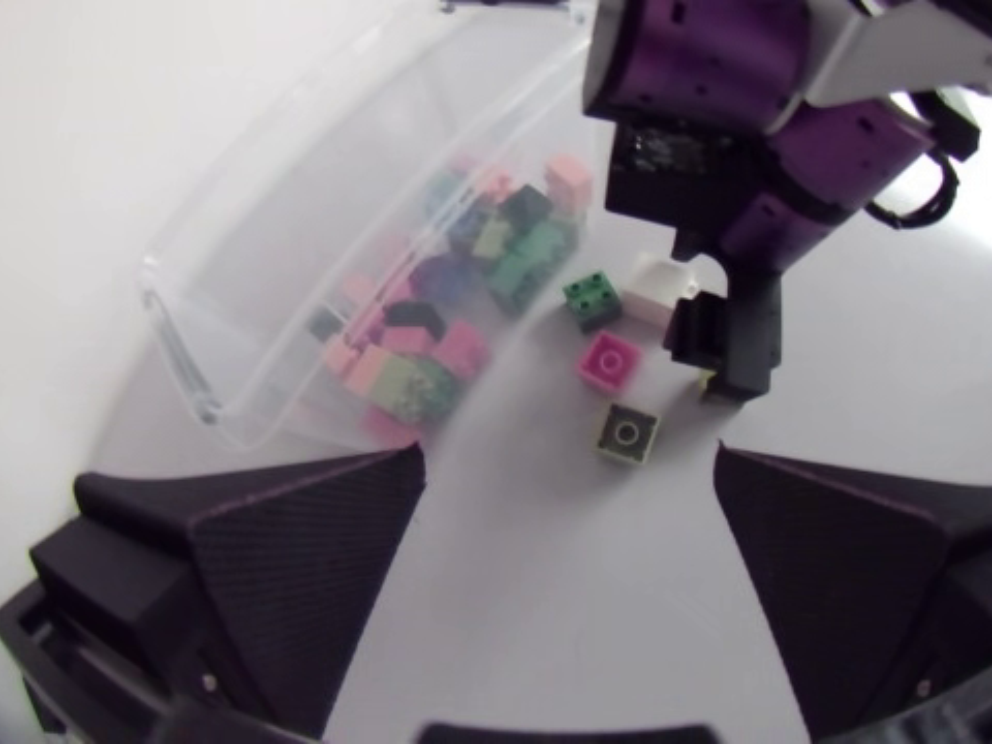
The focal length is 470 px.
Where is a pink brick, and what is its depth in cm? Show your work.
Position in the image: (608, 364)
Endpoints: (595, 387), (623, 339)
Apparent size = sqrt((623 - 595)**2 + (387 - 339)**2) = 56 px
True size ~ 3.6 cm
Depth = focal length * true size / apparent size = 470 * 3.6 / 56 = 30.2 cm
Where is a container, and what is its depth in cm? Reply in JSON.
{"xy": [331, 296], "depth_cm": 15.2}
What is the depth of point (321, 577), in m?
0.06
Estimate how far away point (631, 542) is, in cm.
25.9
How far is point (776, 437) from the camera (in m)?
0.27
